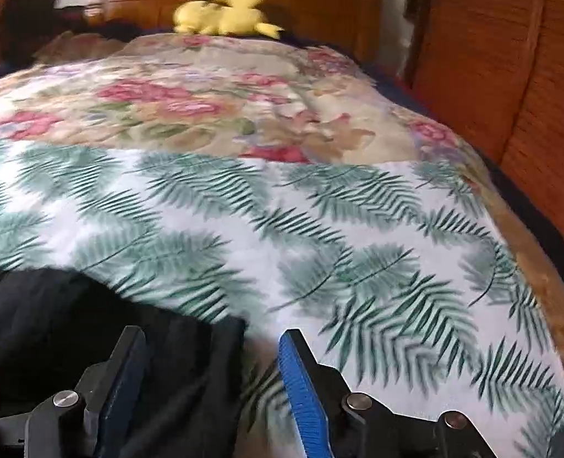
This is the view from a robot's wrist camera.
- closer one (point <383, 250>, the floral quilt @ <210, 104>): Point <383, 250>
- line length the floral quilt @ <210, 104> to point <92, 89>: 13.0 inches
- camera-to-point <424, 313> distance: 12.0 inches
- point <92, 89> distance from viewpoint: 28.7 inches
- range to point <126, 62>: 39.4 inches
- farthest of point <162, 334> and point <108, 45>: Point <108, 45>
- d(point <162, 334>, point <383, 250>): 10.1 inches
